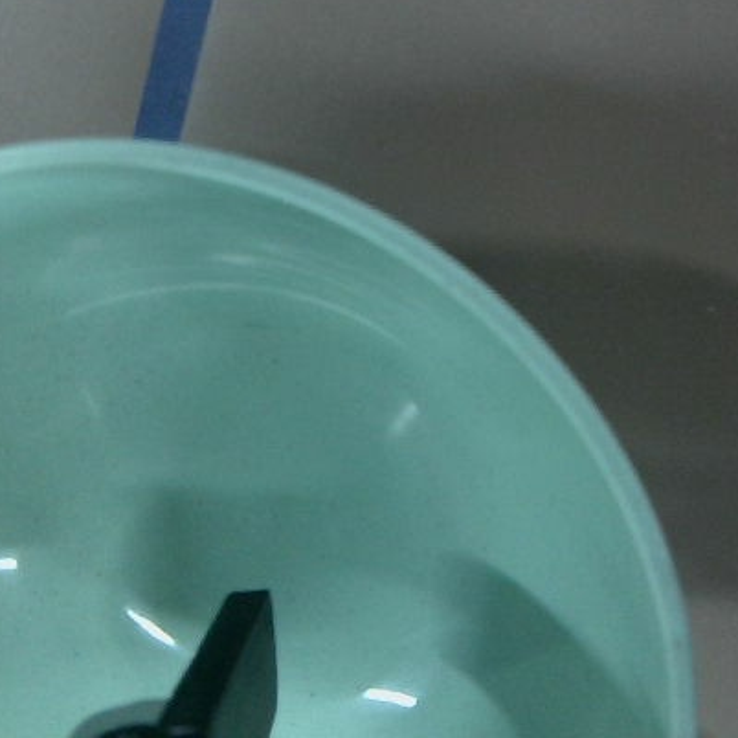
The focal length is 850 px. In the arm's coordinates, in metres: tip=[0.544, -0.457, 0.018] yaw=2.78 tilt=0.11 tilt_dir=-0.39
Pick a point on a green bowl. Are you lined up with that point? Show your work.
Green bowl: at (173, 379)
Where the gripper would land: (528, 598)
Offset right in the picture ≈ -0.068 m
Offset up in the picture ≈ 0.043 m
Picture right, in the arm's axes = (cos(yaw), sin(yaw)) = (cos(2.78), sin(2.78)) = (-0.935, 0.354)
Picture up, in the arm's axes = (-sin(yaw), cos(yaw)) = (-0.354, -0.935)
Move = offset right × picture right + offset up × picture up = -0.068 × (-0.935, 0.354) + 0.043 × (-0.354, -0.935) = (0.048, -0.064) m
Target = tip + move = (0.544, -0.457) + (0.048, -0.064) = (0.592, -0.521) m
Distance to move = √(0.048² + (-0.064)²) = 0.080 m
Lined up (within 0.02 m)? 0.080 ≥ 0.02, so no
